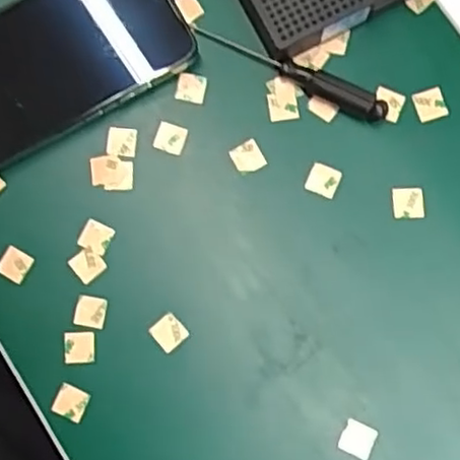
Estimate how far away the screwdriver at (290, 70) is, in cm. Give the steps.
Edges: (193, 26), (385, 119)
Physical size parallel to the image plane ≈ 11.5 cm
Size in pixels = √((385 − 193)² + (119 − 26)²) = 213 px
Focal length ≈ 700 px
Distance = focal length × physical size ÷ size in pixels = 700 × 11.5 ÷ 213 = 37.8 cm
